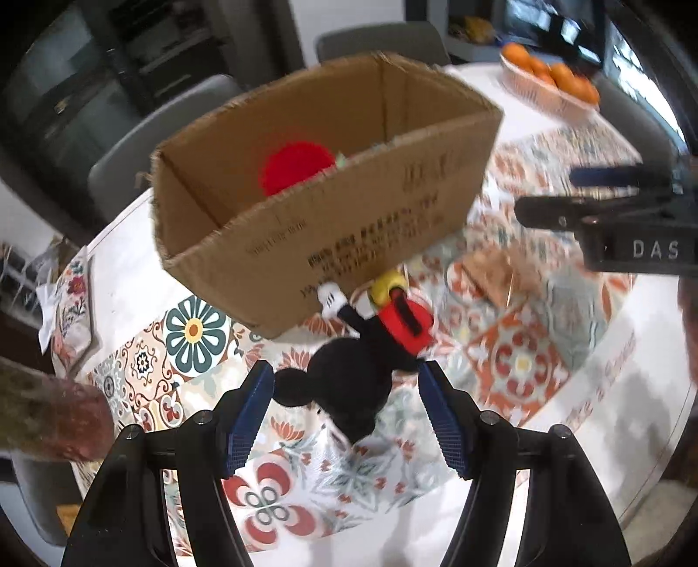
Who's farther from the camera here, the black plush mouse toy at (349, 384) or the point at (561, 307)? The point at (561, 307).
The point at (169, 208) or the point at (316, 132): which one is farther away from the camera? The point at (316, 132).
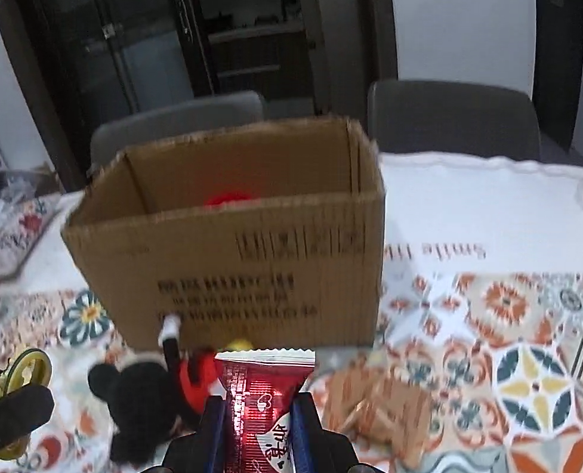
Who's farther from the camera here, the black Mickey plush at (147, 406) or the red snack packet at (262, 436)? The black Mickey plush.
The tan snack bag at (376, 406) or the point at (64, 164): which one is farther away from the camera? The point at (64, 164).
